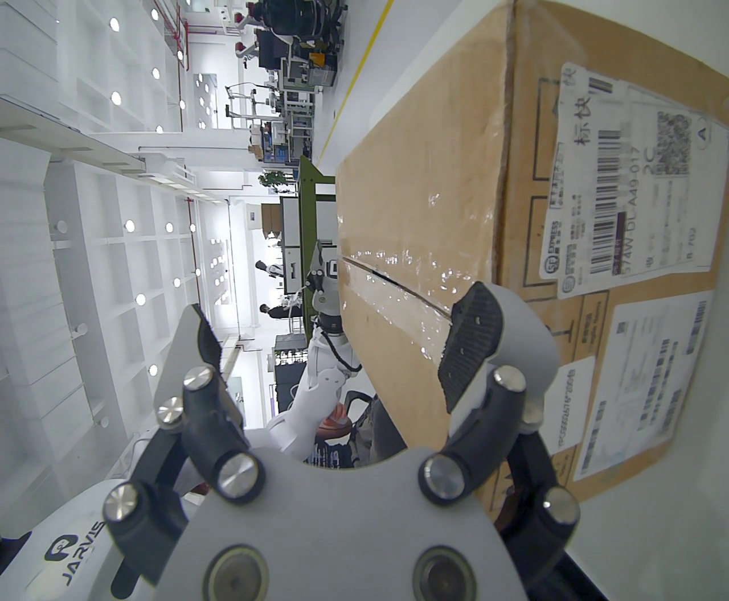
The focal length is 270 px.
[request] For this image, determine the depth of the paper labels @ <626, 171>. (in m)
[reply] 0.09 m
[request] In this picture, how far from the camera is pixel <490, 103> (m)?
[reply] 0.09 m
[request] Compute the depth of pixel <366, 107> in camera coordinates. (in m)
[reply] 2.44 m
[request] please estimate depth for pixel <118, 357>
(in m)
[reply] 4.38 m
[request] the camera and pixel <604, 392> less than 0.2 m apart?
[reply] yes
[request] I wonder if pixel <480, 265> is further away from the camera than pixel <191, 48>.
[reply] no
